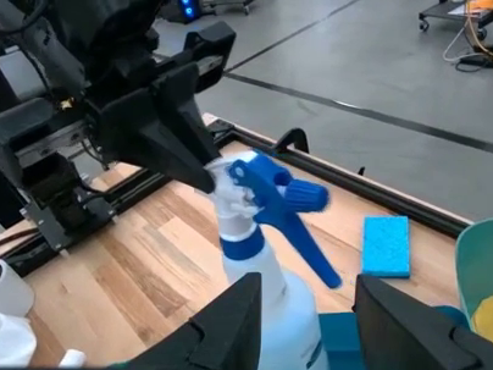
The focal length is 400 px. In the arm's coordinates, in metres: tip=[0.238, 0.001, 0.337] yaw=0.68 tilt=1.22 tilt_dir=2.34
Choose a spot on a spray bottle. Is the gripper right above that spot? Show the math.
Spray bottle: pixel (260, 195)
Spot straight below the gripper: below the picture
Gap right in the picture ≈ -0.030 m
Gap up in the picture ≈ 0.111 m
Picture right, in the arm's axes = (cos(yaw), sin(yaw)) = (cos(0.68), sin(0.68)) = (0.778, 0.629)
Picture up, in the arm's axes = (-sin(yaw), cos(yaw)) = (-0.629, 0.778)
Move = gap right × picture right + gap up × picture up = -0.030 × (0.778, 0.629) + 0.111 × (-0.629, 0.778) = (-0.093, 0.067) m
Goal = tip + move = (0.238, 0.001) + (-0.093, 0.067) = (0.145, 0.068) m
Distance to move = √((-0.093)² + 0.067²) = 0.115 m
Lined up (within 0.02 m)? 0.115 ≥ 0.02, so no
